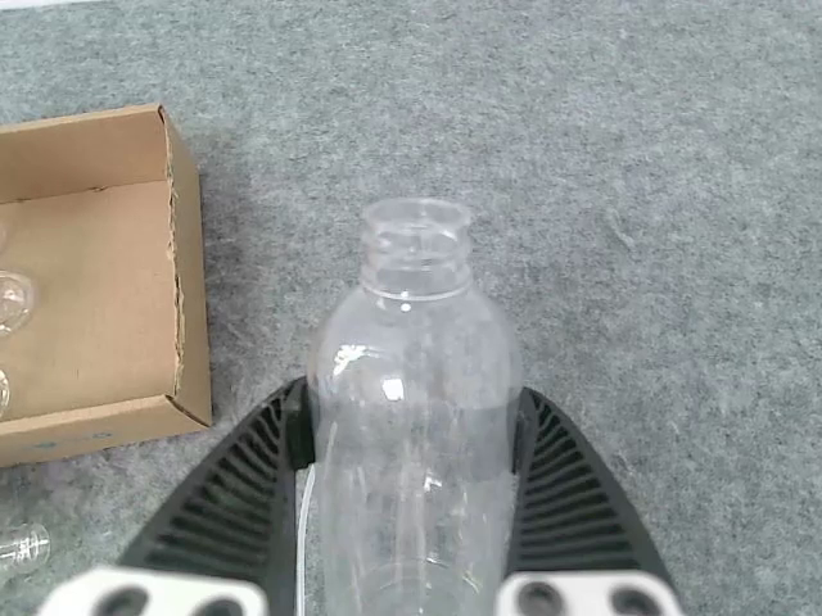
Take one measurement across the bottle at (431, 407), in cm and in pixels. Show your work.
True size ≈ 4.5 cm
Edge pixels: (314, 407), (515, 407)
Size in the image = 515 - 314 = 201 px
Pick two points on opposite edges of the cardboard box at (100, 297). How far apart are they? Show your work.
True size ≈ 16.1 cm
Edge pixels: (93, 113), (106, 447)
Size in the image = √((106 - 93)² + (447 - 113)²) = 334 px
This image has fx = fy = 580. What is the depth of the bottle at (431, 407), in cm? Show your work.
Depth = focal length · true size / size in the image = 580 · 4.5 / 201 = 13.0 cm
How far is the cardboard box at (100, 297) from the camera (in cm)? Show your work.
Depth = focal length · true size / size in the image = 580 · 16.1 / 334 = 28.0 cm
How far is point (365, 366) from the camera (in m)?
0.126
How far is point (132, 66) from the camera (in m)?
0.367
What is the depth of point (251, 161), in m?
0.334
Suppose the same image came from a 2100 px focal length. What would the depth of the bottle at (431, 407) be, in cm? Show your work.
Depth = focal length · true size / size in the image = 2100 · 4.5 / 201 = 47.0 cm
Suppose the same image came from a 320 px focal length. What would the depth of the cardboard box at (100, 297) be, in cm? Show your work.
Depth = focal length · true size / size in the image = 320 · 16.1 / 334 = 15.4 cm
